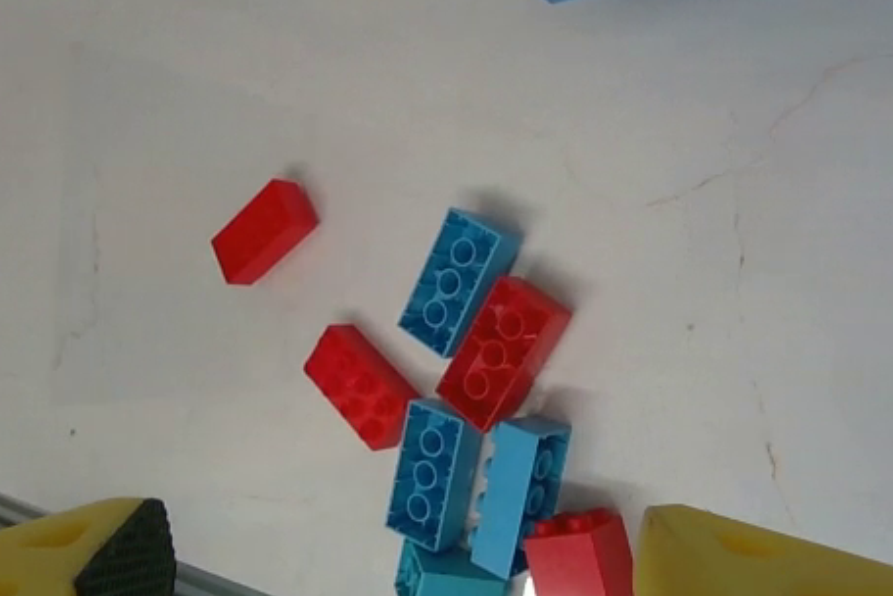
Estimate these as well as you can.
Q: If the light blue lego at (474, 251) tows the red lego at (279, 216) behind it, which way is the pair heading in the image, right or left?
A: Right.
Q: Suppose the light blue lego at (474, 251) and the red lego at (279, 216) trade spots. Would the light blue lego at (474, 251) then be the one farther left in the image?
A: Yes.
